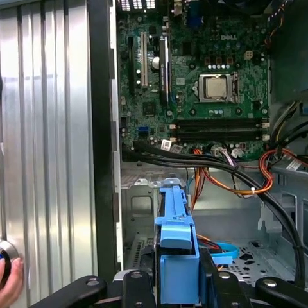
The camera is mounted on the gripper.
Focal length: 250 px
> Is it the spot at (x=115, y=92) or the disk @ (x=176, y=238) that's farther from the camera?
the spot at (x=115, y=92)
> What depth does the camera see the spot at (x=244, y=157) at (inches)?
about 16.4 inches
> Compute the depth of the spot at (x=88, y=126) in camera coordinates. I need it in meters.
about 0.438 meters
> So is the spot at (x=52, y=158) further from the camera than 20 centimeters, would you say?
yes
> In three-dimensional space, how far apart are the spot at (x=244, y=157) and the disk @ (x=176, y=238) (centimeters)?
about 31.8 centimeters
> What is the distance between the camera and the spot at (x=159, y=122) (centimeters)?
about 41.9 centimeters
